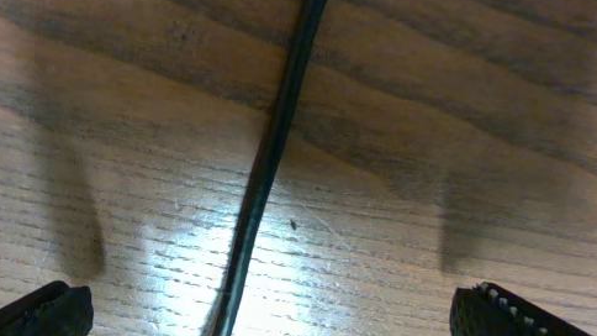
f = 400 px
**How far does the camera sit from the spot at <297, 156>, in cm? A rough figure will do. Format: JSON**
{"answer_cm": 10}

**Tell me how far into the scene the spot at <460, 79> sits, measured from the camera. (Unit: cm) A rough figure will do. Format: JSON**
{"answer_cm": 9}

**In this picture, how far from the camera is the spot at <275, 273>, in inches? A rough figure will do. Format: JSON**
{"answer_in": 4}

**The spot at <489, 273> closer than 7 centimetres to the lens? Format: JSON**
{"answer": false}

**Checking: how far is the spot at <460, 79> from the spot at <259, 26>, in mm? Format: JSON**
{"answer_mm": 48}

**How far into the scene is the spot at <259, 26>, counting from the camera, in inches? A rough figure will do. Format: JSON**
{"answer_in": 3}

